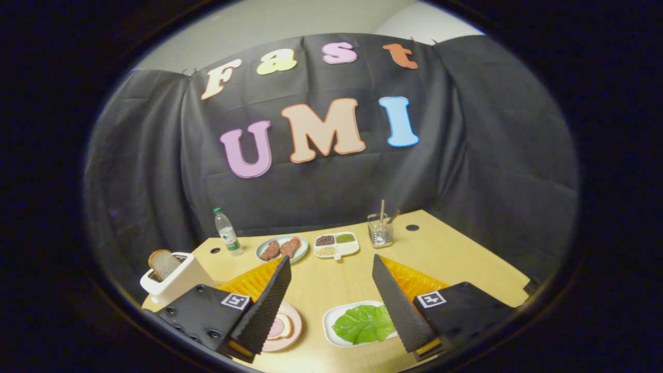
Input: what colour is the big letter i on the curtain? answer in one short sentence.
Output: the letter i is blue.
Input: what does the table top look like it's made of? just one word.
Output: wood
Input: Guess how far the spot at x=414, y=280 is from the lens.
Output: It's 9.2 cm away.
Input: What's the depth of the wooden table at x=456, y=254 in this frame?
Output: The depth is 38.9 cm.
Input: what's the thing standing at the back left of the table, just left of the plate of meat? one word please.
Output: bottle
